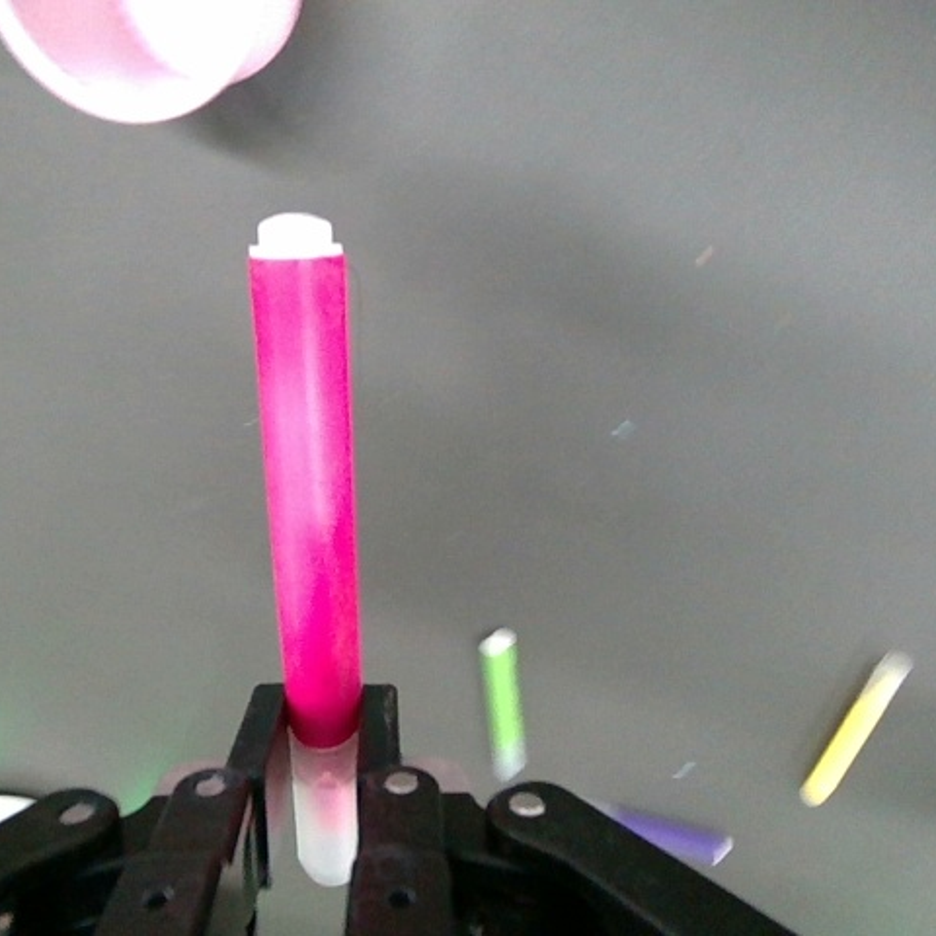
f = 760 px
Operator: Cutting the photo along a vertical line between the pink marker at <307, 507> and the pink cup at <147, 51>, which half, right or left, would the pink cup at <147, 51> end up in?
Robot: left
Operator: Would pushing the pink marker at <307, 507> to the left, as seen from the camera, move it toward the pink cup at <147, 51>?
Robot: yes
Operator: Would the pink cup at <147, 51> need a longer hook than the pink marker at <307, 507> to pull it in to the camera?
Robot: yes
